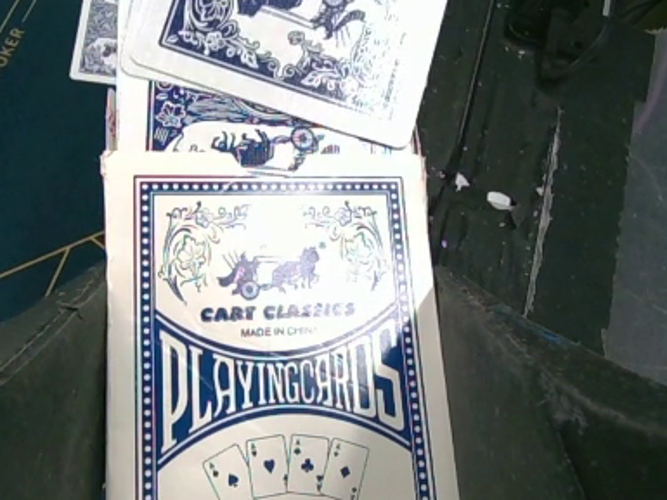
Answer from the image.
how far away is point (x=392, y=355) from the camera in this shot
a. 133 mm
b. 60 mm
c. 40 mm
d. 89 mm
a. 133 mm
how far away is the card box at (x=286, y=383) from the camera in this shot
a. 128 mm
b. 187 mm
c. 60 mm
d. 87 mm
a. 128 mm
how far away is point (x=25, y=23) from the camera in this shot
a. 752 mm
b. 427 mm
b. 427 mm
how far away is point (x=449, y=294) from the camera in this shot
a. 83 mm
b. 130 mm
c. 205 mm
b. 130 mm
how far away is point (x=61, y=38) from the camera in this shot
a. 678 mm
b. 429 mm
b. 429 mm
